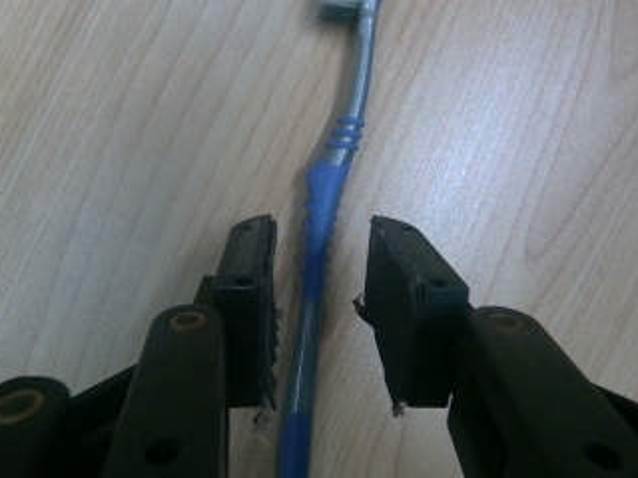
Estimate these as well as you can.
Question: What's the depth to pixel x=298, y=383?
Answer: 12.2 centimeters

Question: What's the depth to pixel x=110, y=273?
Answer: 12.1 centimeters

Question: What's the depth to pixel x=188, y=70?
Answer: 12.2 centimeters

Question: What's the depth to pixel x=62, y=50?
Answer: 11.9 centimeters

